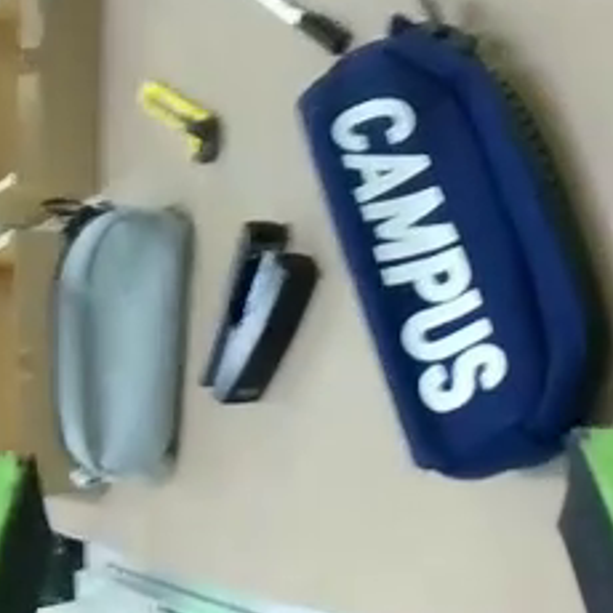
Q: A vertical line starts at the photo's centre and slides sideways. To reach a side edge without ever crossing the grey fabric pouch, which way should it slide, right or left?
A: right
Q: Which side edge, right or left, could the grey fabric pouch reach only after the longer sideways trip?
A: right
